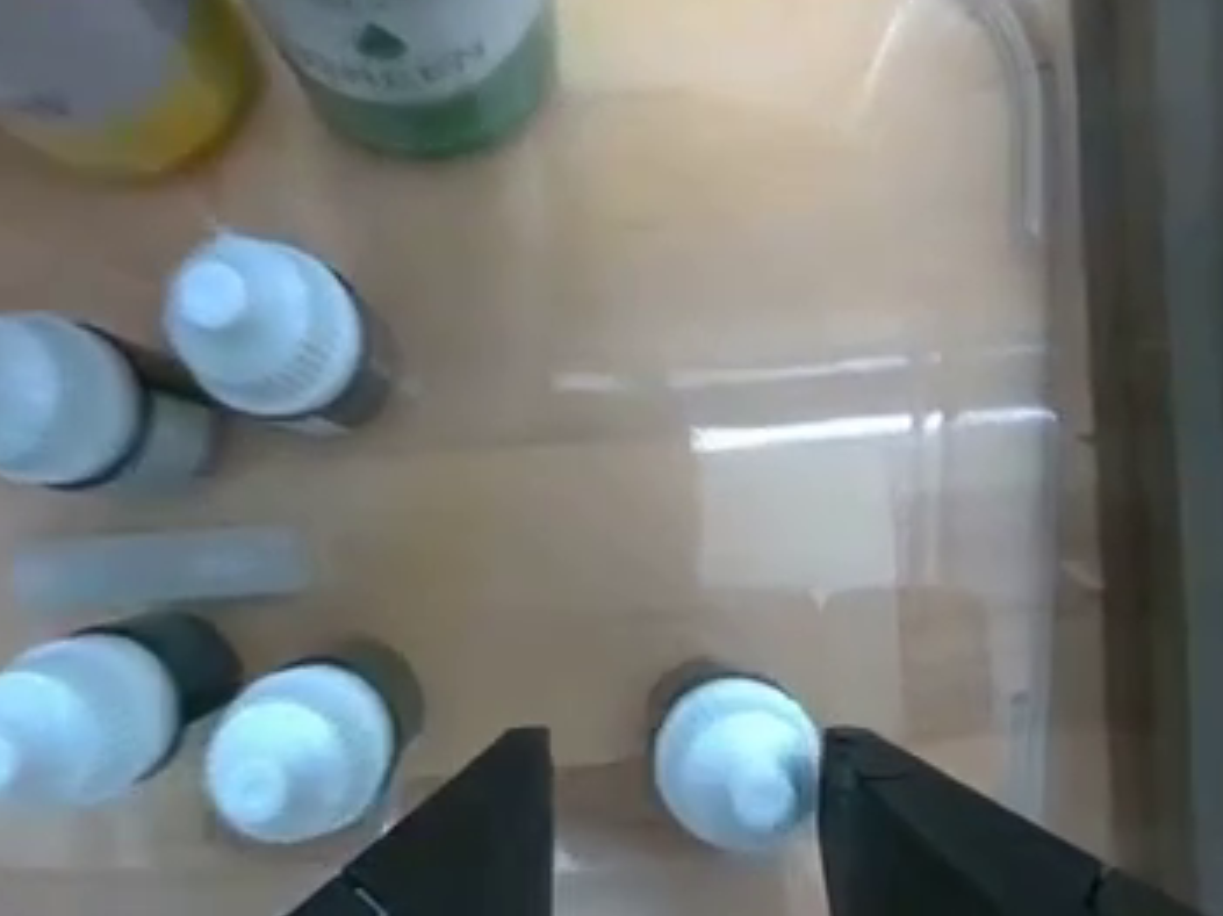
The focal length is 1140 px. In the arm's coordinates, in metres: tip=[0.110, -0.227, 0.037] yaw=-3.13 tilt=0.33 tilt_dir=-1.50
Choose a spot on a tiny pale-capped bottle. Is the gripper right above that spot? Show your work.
Tiny pale-capped bottle: pixel (729, 757)
Where the gripper would land: (700, 772)
Offset right in the image: about 0.003 m
Offset up in the image: about 0.002 m
Image right, in the arm's axes = (cos(yaw), sin(yaw)) = (cos(-3.13), sin(-3.13)) = (-1.000, -0.012)
Image up, in the arm's axes = (-sin(yaw), cos(yaw)) = (0.012, -1.000)
Move = offset right * image right + offset up * image up = 0.003 * (-1.000, -0.012) + 0.002 * (0.012, -1.000) = (-0.003, -0.002) m
New position = tip + move = (0.110, -0.227) + (-0.003, -0.002) = (0.107, -0.229) m
Length of the move = sqrt((-0.003)^2 + (-0.002)^2) = 0.004 m
Lined up (within 0.02 m)? 0.004 < 0.02, so yes
